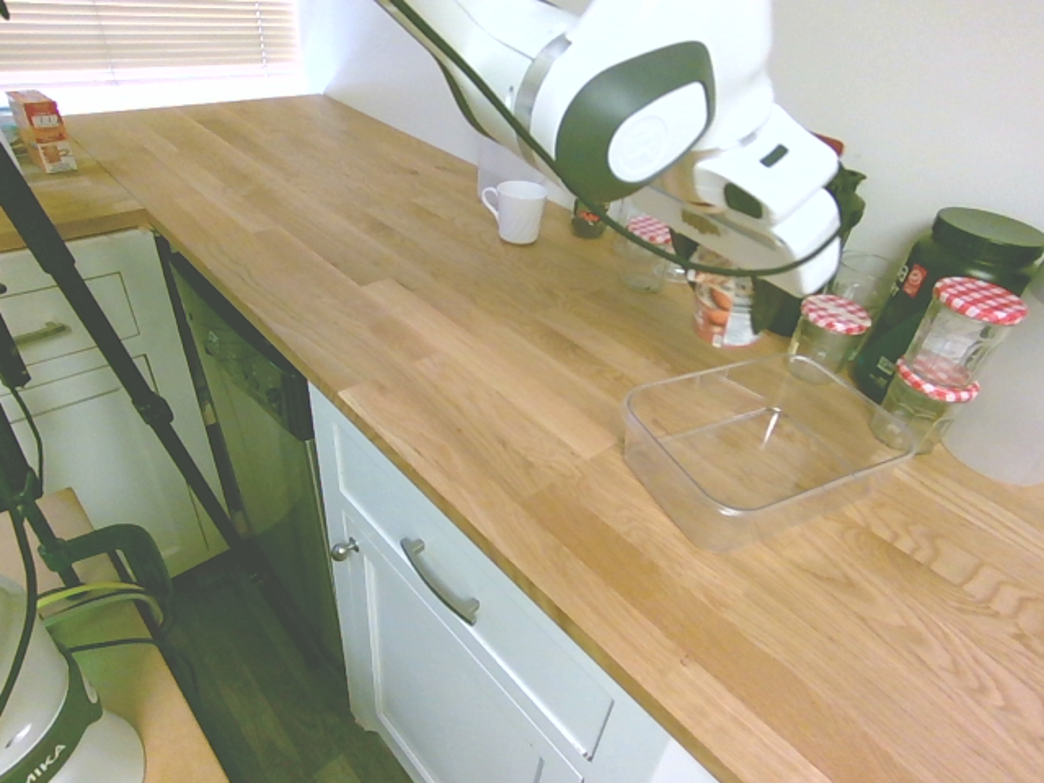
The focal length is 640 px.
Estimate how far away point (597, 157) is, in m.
0.372
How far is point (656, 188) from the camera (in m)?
0.554
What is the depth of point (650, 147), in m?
0.379
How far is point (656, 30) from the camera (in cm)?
35.7
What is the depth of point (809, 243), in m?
0.449
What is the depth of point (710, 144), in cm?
43.3
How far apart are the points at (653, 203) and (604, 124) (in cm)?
22.8
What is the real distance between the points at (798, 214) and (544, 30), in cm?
20.9
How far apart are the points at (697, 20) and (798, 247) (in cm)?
16.7
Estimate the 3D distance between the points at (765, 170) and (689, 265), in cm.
18.5
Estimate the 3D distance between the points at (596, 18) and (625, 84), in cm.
4.7
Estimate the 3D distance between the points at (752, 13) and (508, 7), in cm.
15.3
